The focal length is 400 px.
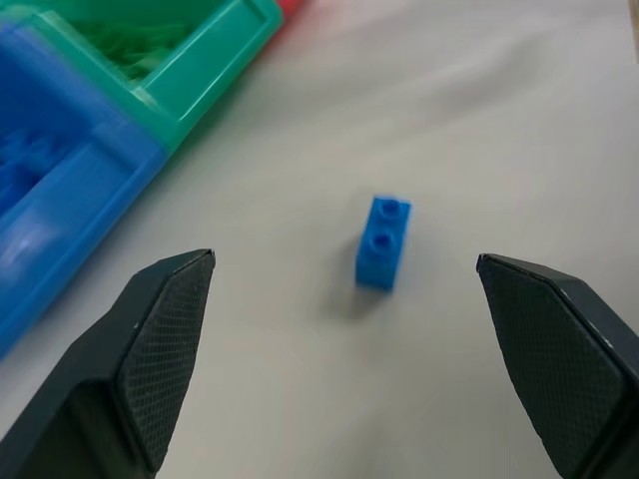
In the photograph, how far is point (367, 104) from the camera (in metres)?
0.23

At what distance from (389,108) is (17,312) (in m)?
0.20

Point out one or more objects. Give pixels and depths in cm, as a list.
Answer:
- block (383,242): 15.4 cm

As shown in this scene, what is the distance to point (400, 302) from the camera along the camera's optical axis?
0.16 m

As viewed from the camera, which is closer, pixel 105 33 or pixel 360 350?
pixel 360 350

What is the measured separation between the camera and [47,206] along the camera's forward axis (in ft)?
0.49

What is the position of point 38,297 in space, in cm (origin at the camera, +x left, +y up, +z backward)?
(10.3, -2.1, -14.3)

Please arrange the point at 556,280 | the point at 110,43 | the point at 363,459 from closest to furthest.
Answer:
the point at 556,280
the point at 363,459
the point at 110,43

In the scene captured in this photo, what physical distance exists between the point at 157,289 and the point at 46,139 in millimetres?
174

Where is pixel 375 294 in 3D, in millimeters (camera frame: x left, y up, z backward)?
(-23, -22, -162)

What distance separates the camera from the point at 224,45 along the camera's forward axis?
0.700 ft

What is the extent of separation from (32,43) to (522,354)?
0.21 m

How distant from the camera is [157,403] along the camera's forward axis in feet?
0.22

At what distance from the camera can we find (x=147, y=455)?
6.4 centimetres

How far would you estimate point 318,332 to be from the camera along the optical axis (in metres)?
0.15

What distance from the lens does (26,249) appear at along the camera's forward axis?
0.14m

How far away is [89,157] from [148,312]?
0.410 ft

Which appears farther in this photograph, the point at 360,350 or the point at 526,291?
the point at 360,350
